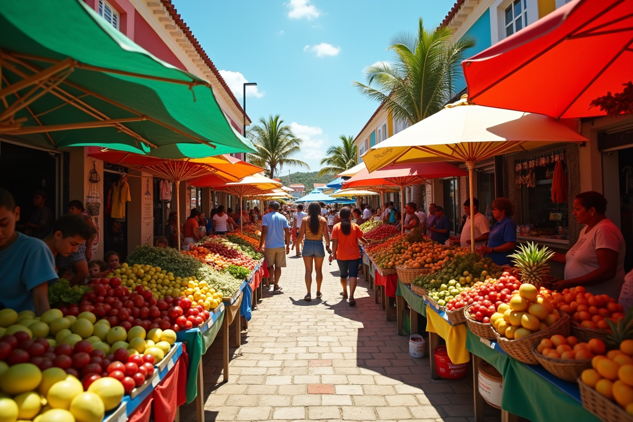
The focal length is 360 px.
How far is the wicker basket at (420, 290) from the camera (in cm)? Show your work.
Opposite edges: (410, 286), (427, 293)
Real size ≈ 24.6 cm
Size in the image = √((427 - 410)² + (293 - 286)²) = 18 px
Depth = focal length × real size / size in the image = 360 × 24.6 / 18 = 492.0 cm
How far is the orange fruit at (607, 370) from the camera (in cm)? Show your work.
Opposite edges: (596, 364), (618, 372)
Real size ≈ 12.0 cm
Size in the image = √((618 - 596)² + (372 - 364)²) = 23 px
Depth = focal length × real size / size in the image = 360 × 12.0 / 23 = 187.8 cm
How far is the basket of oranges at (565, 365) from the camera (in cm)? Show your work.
Opposite edges: (532, 351), (591, 366)
Real size ≈ 37.9 cm
Size in the image = √((591 - 532)² + (366 - 351)²) = 61 px
Depth = focal length × real size / size in the image = 360 × 37.9 / 61 = 223.7 cm
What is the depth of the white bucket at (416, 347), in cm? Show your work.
Opposite edges: (417, 333), (417, 358)
Real size ≈ 34.3 cm
Size in the image = 358 - 333 = 25 px
Depth = focal length × real size / size in the image = 360 × 34.3 / 25 = 493.9 cm
